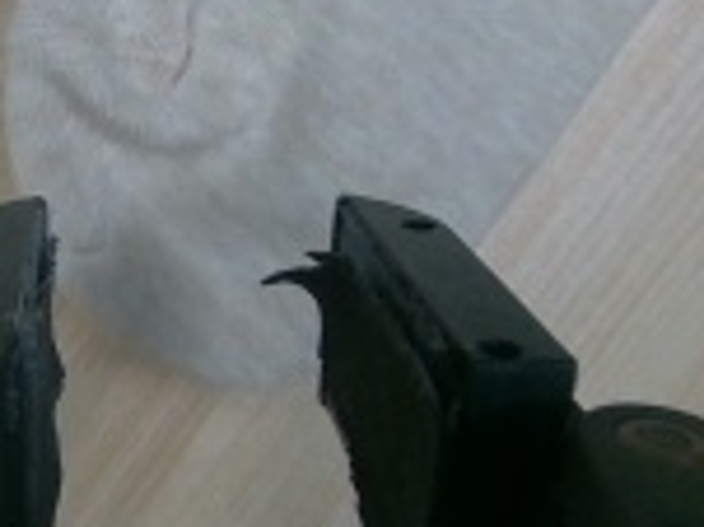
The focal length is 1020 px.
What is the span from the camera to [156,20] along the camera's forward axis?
141 millimetres

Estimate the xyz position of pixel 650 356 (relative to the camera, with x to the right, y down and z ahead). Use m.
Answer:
(0.046, 0.015, 0.174)

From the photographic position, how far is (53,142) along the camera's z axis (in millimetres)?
140

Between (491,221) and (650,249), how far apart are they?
26mm

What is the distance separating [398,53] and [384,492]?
0.078m

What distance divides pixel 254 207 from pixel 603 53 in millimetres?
57

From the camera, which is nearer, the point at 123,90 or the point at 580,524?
the point at 580,524

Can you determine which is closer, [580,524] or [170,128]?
[580,524]

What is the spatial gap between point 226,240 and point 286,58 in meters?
0.028

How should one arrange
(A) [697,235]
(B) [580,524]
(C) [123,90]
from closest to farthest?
1. (B) [580,524]
2. (C) [123,90]
3. (A) [697,235]

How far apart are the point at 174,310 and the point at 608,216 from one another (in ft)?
0.224

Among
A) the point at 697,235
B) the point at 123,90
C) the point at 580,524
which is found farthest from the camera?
the point at 697,235

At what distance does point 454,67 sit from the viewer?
0.156 meters

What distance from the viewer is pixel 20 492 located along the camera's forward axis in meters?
0.078

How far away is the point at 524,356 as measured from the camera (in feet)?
0.273

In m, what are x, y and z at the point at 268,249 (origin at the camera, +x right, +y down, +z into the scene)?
(-0.013, -0.002, 0.152)

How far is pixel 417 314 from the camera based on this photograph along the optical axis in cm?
9.2

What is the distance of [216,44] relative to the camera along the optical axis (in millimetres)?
145

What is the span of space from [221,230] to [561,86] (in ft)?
0.181

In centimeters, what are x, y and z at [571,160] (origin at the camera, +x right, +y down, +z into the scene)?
(3.2, -1.5, 16.4)

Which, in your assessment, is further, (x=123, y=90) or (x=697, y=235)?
(x=697, y=235)

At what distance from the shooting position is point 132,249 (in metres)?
0.146

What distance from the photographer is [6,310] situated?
0.084 m
